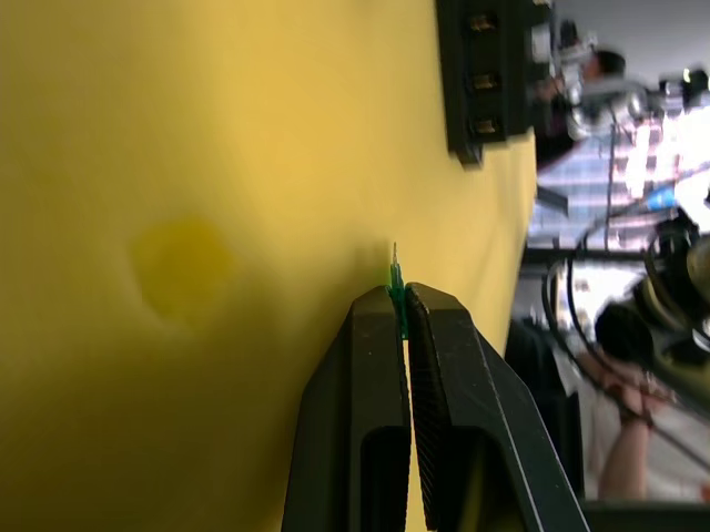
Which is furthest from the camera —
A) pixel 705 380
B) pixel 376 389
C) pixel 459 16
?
pixel 705 380

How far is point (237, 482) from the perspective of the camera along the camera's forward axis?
0.065 meters

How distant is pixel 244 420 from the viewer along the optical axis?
6.7cm

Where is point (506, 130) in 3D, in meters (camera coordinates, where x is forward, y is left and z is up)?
(0.156, -0.054, 0.048)

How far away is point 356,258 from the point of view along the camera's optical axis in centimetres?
9.9

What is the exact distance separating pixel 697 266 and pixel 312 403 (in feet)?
1.289

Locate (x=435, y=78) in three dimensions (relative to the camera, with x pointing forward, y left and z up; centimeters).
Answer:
(15.0, -2.8, 6.5)

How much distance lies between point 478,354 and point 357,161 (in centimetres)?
5.2

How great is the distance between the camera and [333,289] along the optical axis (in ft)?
0.292

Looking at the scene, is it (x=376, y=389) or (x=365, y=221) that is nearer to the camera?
(x=376, y=389)

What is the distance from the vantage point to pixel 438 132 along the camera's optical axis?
157mm

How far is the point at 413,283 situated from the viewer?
101 mm

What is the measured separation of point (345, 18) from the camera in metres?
0.093

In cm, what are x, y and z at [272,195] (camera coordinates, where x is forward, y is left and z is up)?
(7.2, 1.4, 1.1)

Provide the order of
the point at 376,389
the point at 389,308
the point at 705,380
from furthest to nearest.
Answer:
the point at 705,380 → the point at 389,308 → the point at 376,389

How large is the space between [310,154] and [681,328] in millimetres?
402

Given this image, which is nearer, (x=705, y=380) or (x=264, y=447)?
(x=264, y=447)

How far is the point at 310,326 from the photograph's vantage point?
0.267 feet

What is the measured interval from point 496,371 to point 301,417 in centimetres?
3.1

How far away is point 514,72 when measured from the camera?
147 millimetres

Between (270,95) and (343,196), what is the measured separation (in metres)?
0.027

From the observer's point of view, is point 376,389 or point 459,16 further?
point 459,16

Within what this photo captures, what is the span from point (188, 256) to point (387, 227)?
65 millimetres
